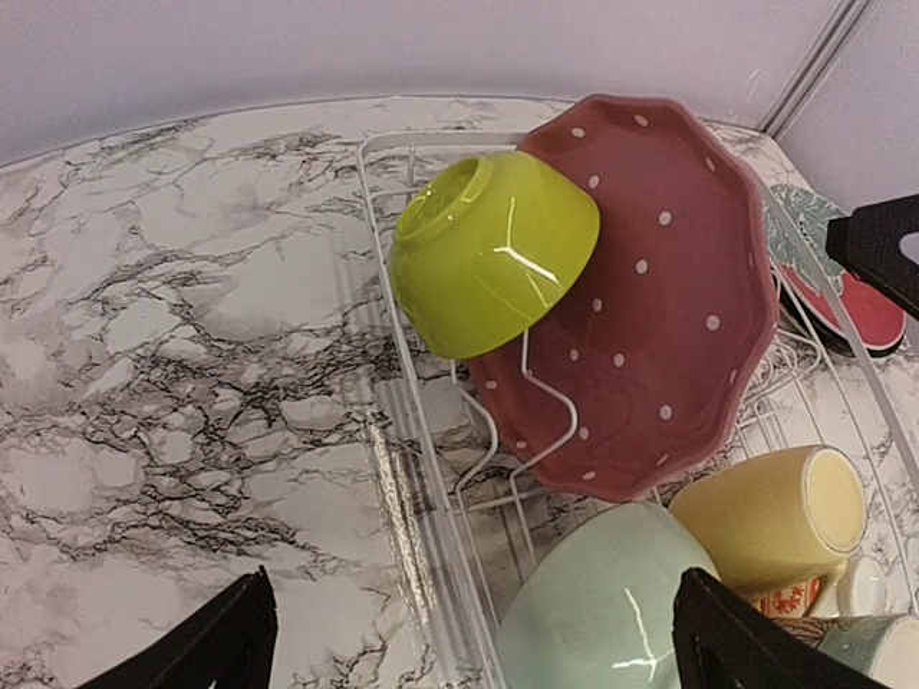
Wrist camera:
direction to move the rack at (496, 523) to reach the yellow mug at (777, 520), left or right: right
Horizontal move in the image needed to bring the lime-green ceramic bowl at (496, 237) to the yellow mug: right.
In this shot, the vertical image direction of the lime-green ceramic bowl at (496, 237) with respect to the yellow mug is up.
